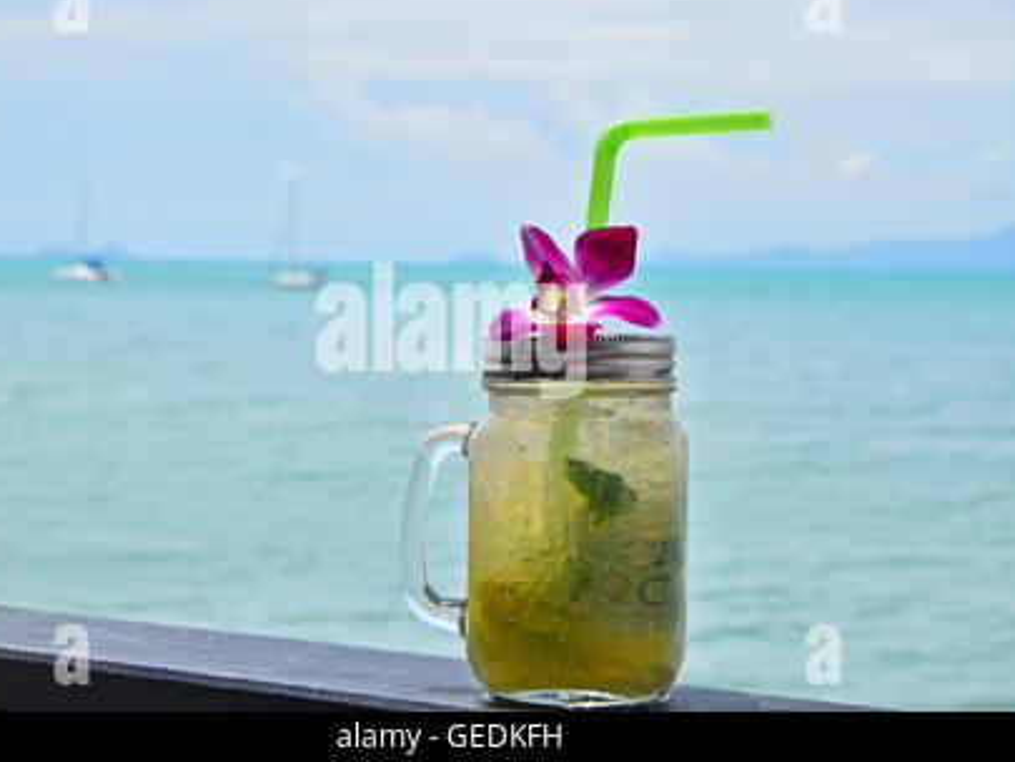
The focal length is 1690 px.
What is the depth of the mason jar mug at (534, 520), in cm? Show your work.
Edge pixels: (544, 337), (544, 704)
Physical size ≈ 17.8 cm
Size in pixels = 704 - 337 = 367 px
Depth = focal length · physical size / size in pixels = 1690 · 17.8 / 367 = 82.0 cm
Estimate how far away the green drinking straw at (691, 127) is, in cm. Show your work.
Edge pixels: (585, 222), (771, 112)
Physical size ≈ 10.9 cm
Size in pixels = √((771 - 585)² + (222 - 112)²) = 216 px
Depth = focal length · physical size / size in pixels = 1690 · 10.9 / 216 = 85.3 cm
